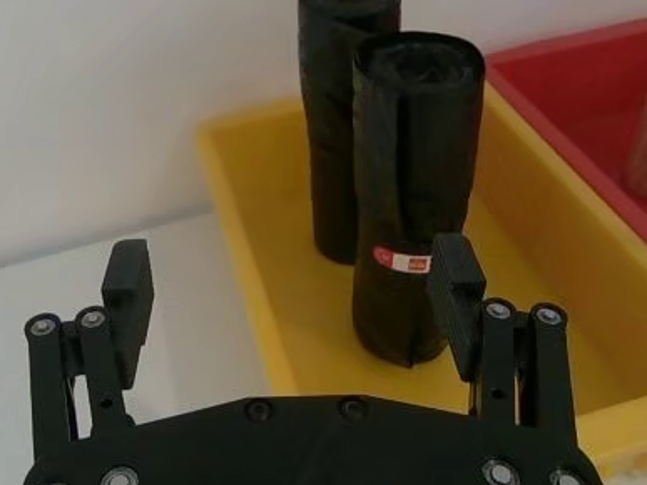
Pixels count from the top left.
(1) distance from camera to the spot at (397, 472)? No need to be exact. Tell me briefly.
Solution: Maybe 108 millimeters.
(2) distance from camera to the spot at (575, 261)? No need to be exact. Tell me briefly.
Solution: Maybe 341 millimeters.
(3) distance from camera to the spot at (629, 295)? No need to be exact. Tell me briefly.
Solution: Maybe 307 millimeters.
